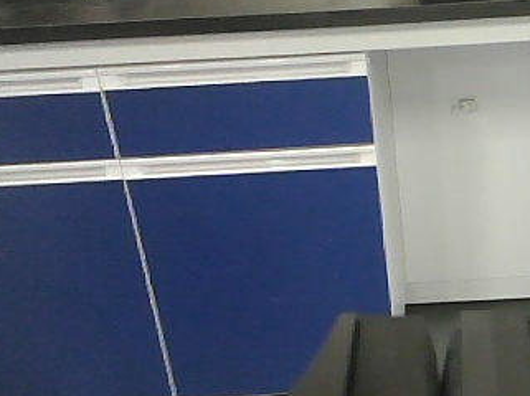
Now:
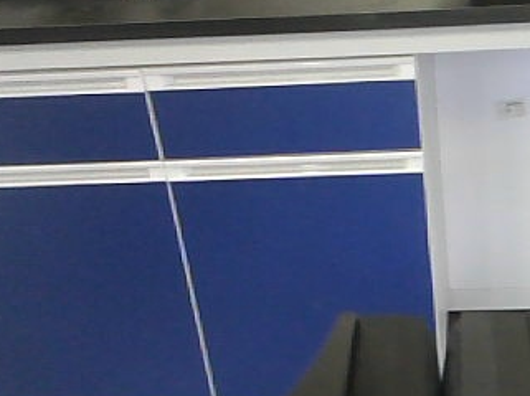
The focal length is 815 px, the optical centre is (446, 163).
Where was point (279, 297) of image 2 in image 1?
[238, 291]
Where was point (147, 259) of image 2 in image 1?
[106, 257]
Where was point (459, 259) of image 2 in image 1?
[417, 253]
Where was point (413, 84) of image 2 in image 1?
[365, 80]
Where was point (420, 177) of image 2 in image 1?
[373, 170]
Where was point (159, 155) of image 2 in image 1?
[115, 154]
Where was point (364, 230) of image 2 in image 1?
[320, 223]
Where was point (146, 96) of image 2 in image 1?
[101, 95]
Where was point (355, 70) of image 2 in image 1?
[308, 67]
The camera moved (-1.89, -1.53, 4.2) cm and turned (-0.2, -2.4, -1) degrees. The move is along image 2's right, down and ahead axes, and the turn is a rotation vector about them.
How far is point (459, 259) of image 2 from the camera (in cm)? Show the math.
Match in image 1: (417, 253)
Lens distortion: small
With the camera's turn undone = (417, 253) rotated by (0.2, 2.4, 1) degrees = (450, 250)
Parallax in x = 450 - 459 = -9 px, too small to triangulate
Depth by eye: about 168.5 cm
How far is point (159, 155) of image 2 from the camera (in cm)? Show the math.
Match in image 1: (115, 154)
Lens distortion: small
With the camera's turn undone = (115, 154) rotated by (0.2, 2.4, 1) degrees = (154, 146)
Parallax in y = 146 - 155 = -9 px, too small to triangulate
Depth by eye: about 122.5 cm
